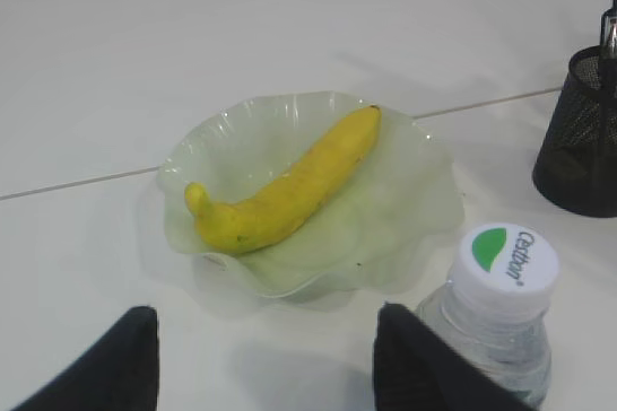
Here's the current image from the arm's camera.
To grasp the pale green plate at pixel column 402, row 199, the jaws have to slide right.
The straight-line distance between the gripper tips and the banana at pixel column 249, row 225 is 26.8 centimeters.
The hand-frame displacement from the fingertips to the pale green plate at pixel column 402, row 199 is 10.9 centimeters to the right, 7.9 centimeters down and 30.4 centimeters forward.
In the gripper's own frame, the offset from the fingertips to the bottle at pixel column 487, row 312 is 7.2 centimeters to the right, 2.4 centimeters down and 5.8 centimeters forward.
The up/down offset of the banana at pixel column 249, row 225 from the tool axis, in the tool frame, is 8.1 centimeters down.
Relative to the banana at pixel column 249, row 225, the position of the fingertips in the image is lower.
